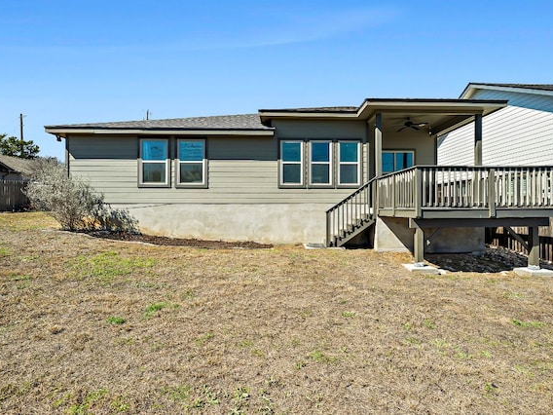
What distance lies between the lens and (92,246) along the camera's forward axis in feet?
28.9

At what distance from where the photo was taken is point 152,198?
39.3ft

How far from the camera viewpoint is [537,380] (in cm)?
335

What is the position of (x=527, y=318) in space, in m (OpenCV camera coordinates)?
(3.61, 1.59, 5.08)

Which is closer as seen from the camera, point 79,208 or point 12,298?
point 12,298

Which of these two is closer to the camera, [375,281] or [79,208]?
[375,281]

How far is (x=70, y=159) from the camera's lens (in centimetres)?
1198

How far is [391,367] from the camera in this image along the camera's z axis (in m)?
3.57

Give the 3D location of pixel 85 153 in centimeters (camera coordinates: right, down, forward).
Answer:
(-628, -178, 1198)

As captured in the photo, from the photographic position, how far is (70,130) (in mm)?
11588

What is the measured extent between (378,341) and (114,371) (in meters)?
2.82

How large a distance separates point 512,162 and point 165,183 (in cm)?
1303

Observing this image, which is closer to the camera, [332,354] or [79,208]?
[332,354]

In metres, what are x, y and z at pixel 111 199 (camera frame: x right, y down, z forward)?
(-5.44, -0.27, 12.00)

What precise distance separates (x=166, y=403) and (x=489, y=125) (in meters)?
16.5

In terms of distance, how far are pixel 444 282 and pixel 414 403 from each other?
4.77m

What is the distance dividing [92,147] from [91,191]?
58.0 inches

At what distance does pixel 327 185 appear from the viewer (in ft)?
38.7

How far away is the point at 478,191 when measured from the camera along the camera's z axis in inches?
315

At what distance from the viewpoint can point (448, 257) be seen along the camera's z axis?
998cm

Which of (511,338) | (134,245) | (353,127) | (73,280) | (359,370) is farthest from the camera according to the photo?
(353,127)

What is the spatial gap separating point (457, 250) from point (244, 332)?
8.25m

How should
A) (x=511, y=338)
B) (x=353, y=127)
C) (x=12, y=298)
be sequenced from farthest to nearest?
(x=353, y=127)
(x=12, y=298)
(x=511, y=338)
